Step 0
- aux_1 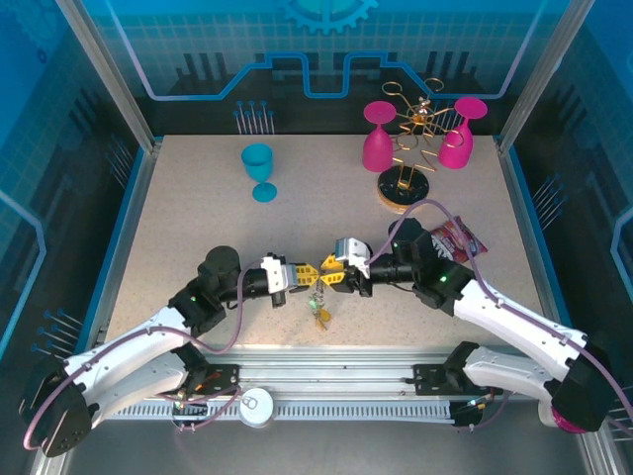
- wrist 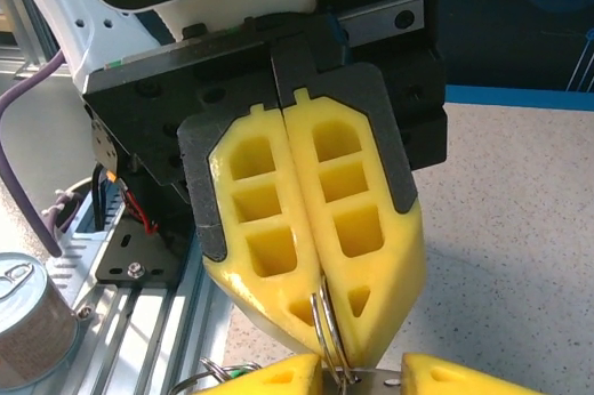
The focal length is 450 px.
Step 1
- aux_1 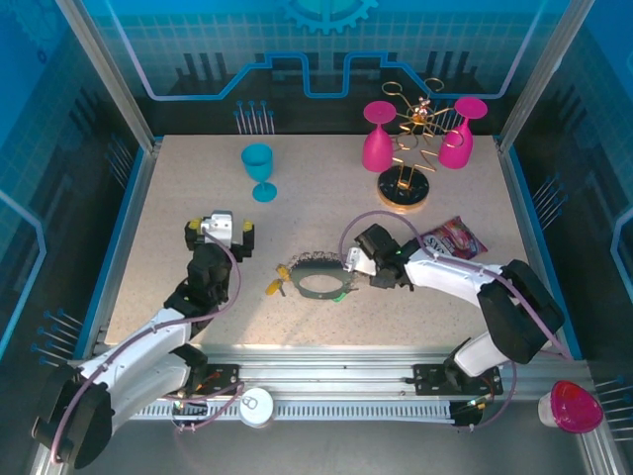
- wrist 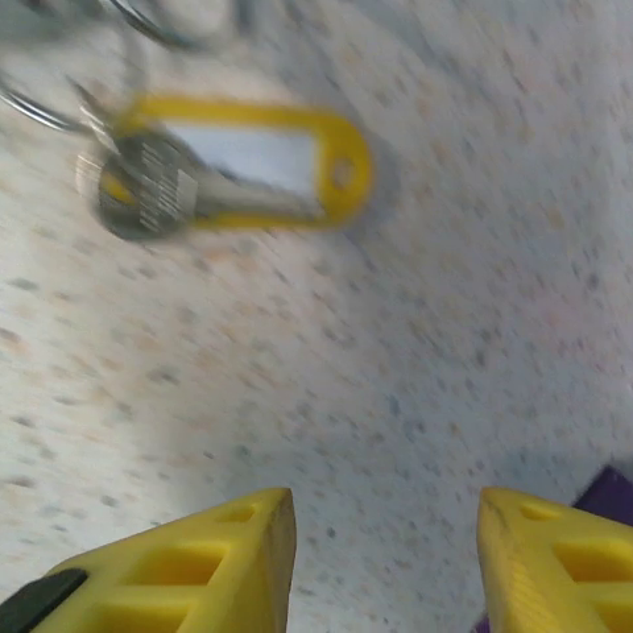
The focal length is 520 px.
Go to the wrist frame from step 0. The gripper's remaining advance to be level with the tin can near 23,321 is 15.4 centimetres.
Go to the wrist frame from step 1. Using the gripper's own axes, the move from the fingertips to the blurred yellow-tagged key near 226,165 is 2.9 centimetres to the left, 5.7 centimetres up and 2.6 centimetres forward.
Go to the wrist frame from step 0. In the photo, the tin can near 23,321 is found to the left of the gripper.
